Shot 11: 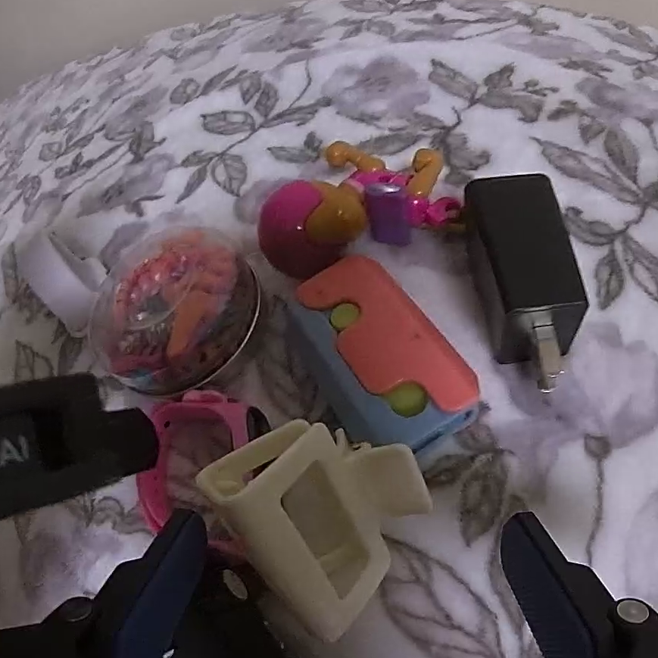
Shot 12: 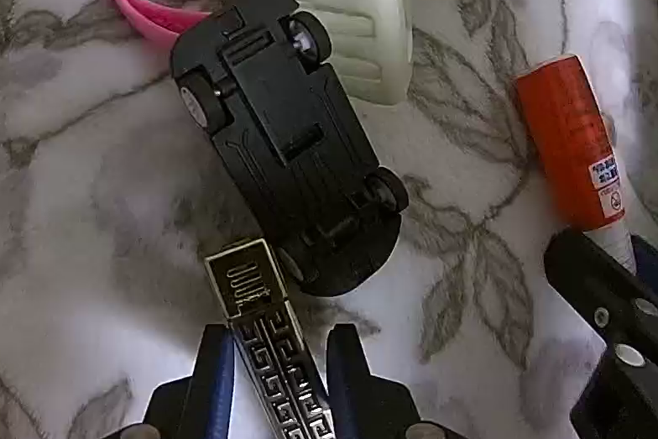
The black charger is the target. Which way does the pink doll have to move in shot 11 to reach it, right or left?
Right
